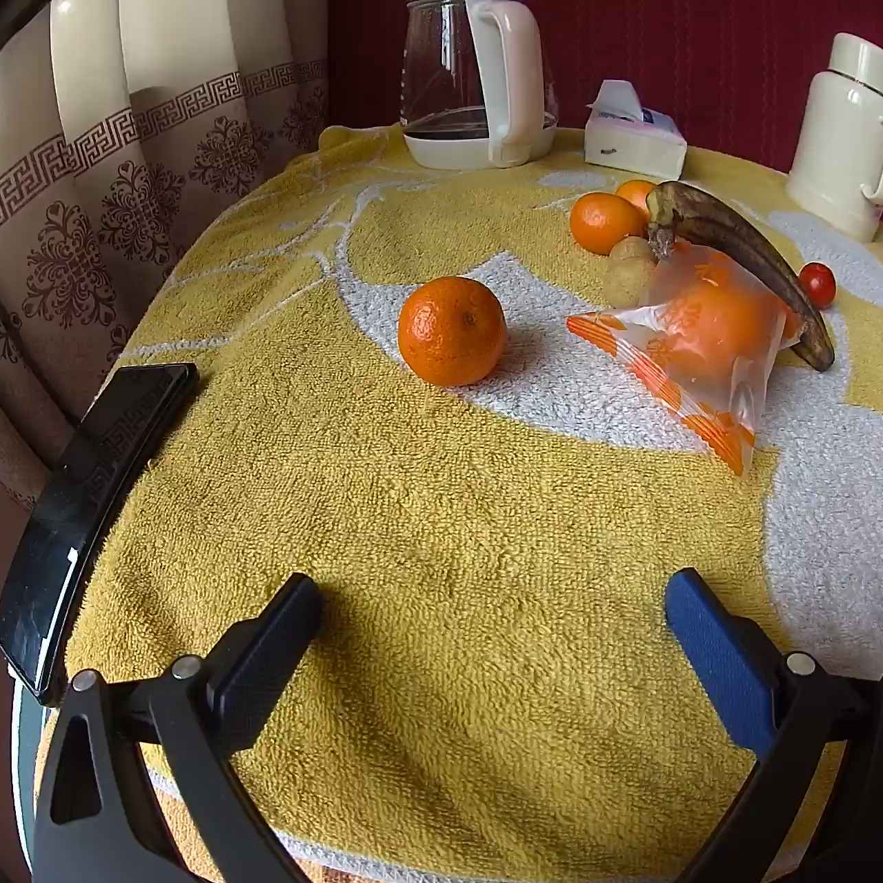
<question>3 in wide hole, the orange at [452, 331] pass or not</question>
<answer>yes</answer>
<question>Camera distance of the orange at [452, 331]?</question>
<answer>13.5 cm</answer>
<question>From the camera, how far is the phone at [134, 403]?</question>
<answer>14.6 cm</answer>
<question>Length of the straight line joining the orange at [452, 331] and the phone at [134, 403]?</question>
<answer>15.7 cm</answer>
